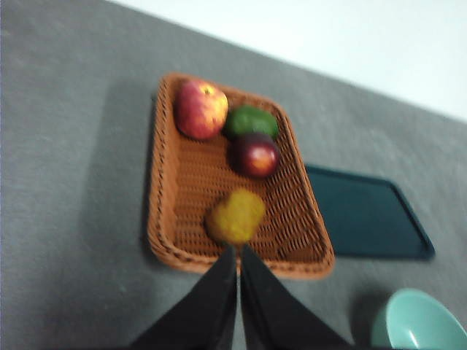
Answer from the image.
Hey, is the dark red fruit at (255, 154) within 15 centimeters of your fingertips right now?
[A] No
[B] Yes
[A]
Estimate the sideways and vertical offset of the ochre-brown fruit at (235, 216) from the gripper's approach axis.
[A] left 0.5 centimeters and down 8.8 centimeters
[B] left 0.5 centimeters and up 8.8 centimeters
[A]
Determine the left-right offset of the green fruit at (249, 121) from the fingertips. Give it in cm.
Right 1.4 centimeters
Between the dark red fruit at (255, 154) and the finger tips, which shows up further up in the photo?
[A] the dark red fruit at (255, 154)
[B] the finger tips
[A]
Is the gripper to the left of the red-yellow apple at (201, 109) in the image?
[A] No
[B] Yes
[A]
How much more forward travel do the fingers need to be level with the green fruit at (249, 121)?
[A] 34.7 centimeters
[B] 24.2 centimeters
[A]
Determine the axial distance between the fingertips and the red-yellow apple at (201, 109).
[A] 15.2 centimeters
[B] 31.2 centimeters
[B]
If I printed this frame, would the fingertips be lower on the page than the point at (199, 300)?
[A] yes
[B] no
[B]
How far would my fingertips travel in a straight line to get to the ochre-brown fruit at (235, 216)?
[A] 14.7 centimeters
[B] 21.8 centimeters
[B]
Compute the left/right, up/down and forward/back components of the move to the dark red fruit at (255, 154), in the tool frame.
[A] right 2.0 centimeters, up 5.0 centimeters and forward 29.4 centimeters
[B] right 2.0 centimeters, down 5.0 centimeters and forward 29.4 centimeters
[B]
